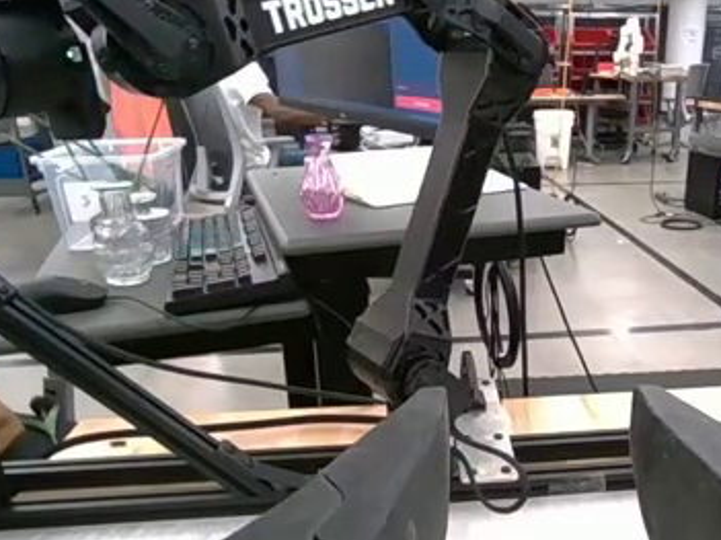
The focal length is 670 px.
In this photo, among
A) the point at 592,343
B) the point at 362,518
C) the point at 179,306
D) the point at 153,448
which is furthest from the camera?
the point at 592,343

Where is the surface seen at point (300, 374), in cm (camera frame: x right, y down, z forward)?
(-8.1, 15.0, 97.2)

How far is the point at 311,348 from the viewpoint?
0.955m

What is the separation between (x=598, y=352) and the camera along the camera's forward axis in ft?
9.853

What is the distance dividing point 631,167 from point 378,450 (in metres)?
6.636

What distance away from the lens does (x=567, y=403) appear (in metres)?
0.702

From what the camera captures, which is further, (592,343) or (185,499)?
(592,343)

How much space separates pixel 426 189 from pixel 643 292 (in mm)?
3539

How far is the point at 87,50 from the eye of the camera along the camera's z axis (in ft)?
1.322

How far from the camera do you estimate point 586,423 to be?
653 millimetres

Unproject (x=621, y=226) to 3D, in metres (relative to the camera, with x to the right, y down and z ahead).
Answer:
(2.094, -0.353, 5.117)

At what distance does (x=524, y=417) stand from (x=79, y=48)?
510 millimetres

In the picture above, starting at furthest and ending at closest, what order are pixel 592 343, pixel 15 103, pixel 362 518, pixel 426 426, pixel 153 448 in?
pixel 592 343 → pixel 153 448 → pixel 15 103 → pixel 426 426 → pixel 362 518

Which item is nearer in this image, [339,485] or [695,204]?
[339,485]

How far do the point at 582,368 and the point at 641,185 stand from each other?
3.815 meters

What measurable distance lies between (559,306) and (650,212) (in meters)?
2.612

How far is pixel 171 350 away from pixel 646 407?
87.7cm

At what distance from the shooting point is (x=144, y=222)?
3.637 ft

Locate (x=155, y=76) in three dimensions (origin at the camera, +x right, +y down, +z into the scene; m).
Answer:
(-0.113, -0.108, 0.405)

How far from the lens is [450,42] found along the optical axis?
0.519m

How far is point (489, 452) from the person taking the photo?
1.974ft

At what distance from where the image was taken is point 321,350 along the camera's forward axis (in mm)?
906

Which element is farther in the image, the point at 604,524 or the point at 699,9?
the point at 699,9
